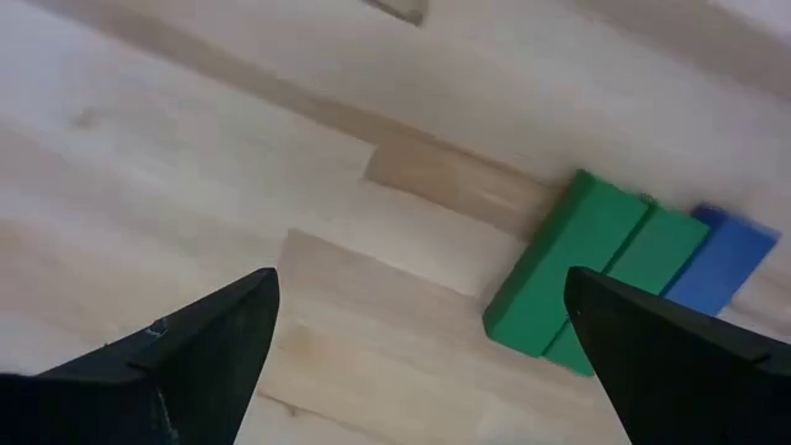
Query: Does nudging the green block located at (597, 214) on its right side, as the camera sees it, move it farther or closer, relative to the blue block located at (739, 241)?
Result: farther
Query: Would shifting the blue block located at (739, 241) to the right, in the camera's view, reduce its clearance from the green block located at (597, 214)?
Result: no
